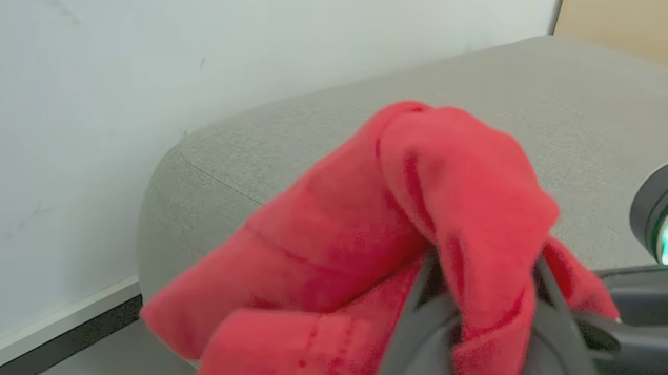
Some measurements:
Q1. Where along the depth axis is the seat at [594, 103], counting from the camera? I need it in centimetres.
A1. 68.4 centimetres.

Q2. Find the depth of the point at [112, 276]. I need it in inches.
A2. 30.4 inches.

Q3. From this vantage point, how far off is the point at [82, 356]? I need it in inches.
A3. 30.1 inches.

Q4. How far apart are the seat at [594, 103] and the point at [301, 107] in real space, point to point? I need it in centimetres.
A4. 41.3 centimetres.

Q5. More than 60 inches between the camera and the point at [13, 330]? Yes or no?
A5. No.

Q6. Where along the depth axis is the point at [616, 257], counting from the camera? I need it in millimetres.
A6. 410 millimetres.

